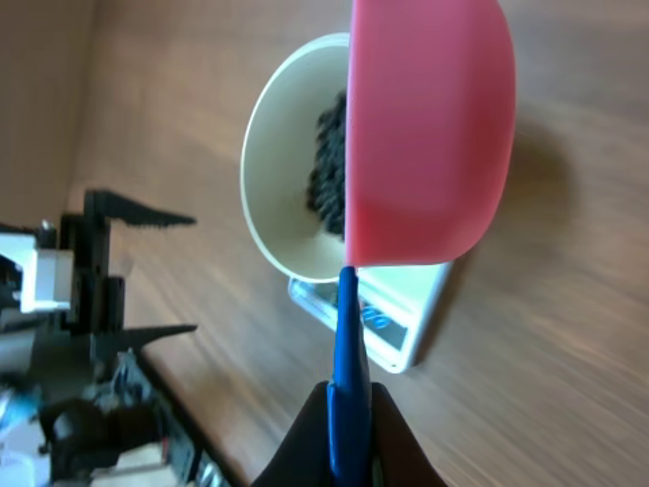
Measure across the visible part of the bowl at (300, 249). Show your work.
Real size ≈ 16.5 cm
Edges: (291, 276), (296, 50)
Apparent size = √((296 − 291)² + (276 − 50)²) = 226 px
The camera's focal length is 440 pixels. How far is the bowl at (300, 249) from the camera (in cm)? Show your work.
Depth = focal length × real size ÷ apparent size = 440 × 16.5 ÷ 226 = 32.1 cm
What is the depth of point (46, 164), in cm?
86.9
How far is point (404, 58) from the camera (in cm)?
9.0
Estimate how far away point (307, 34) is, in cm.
45.8
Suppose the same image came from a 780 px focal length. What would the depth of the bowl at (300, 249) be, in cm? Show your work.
Depth = focal length × real size ÷ apparent size = 780 × 16.5 ÷ 226 = 56.9 cm
